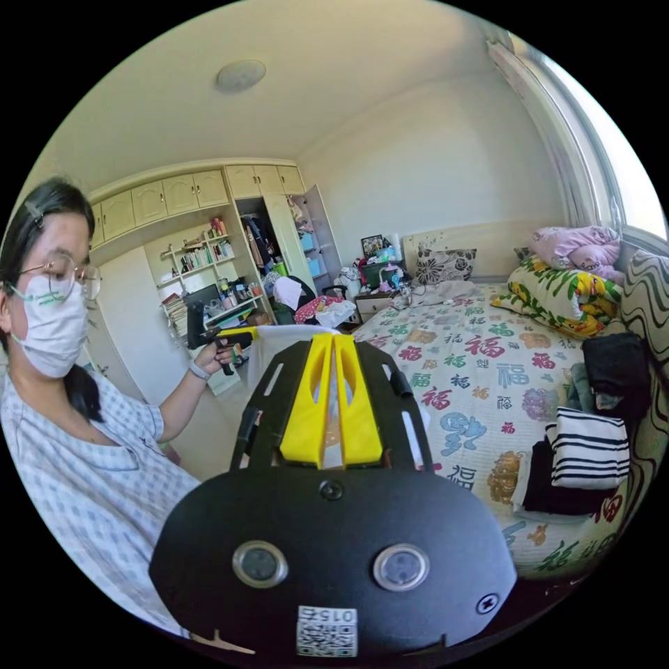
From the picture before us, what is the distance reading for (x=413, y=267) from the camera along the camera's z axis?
7.249 ft

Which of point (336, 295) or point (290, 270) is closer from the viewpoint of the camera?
point (336, 295)

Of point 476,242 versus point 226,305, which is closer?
point 476,242

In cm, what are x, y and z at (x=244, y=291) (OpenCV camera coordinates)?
(-133.4, -69.5, 260.1)

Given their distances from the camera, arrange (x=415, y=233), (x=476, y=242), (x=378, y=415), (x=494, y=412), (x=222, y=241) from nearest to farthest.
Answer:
(x=378, y=415) < (x=494, y=412) < (x=476, y=242) < (x=415, y=233) < (x=222, y=241)

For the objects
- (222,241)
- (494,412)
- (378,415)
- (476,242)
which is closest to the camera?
(378,415)

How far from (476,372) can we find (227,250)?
129.08 inches

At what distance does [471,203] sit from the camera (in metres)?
1.51

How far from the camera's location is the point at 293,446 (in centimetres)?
6.1

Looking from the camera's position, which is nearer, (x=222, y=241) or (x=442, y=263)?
(x=442, y=263)

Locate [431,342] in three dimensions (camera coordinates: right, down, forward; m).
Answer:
(0.541, 0.013, 1.063)

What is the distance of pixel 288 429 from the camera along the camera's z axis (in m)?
0.07

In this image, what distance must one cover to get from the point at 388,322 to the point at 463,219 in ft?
5.04

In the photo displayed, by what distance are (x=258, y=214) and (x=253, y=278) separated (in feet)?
3.49

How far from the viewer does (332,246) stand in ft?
9.98

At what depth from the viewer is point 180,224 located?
6.253 ft

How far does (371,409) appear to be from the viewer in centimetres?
7.3

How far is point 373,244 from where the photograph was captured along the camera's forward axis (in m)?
2.52

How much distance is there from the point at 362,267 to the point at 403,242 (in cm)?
63.3

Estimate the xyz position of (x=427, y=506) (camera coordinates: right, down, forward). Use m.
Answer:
(0.025, 0.045, 0.039)

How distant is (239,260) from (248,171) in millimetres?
1379

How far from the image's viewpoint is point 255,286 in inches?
102.39

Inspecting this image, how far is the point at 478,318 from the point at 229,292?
2.88 m
